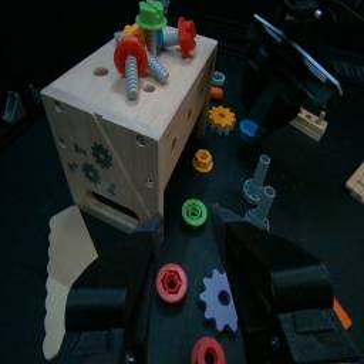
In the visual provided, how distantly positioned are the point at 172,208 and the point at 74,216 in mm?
117

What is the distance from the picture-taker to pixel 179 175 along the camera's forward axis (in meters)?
0.319

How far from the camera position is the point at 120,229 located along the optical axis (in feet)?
0.856

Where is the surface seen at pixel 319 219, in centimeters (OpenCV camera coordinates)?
(18.3, 3.6, 29.7)

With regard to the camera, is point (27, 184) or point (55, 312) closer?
point (55, 312)

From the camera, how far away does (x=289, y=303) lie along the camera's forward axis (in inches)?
2.51

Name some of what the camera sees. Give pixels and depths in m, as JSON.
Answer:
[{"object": "green nut", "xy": [192, 214], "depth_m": 0.279}, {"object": "grey gear", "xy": [215, 299], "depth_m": 0.219}, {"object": "red nut", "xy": [171, 280], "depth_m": 0.231}]

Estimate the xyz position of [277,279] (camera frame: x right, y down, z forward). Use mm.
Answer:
(27, 21, 64)

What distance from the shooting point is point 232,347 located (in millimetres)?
203

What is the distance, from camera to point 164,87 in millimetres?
215

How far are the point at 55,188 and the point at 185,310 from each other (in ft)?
0.663

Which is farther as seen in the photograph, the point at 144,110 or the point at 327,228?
the point at 327,228

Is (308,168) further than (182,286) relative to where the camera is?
Yes

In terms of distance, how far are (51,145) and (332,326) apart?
367 millimetres

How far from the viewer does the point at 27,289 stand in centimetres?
21.8

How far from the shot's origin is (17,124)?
342 millimetres

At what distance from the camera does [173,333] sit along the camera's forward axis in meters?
0.207

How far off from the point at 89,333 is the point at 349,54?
793mm
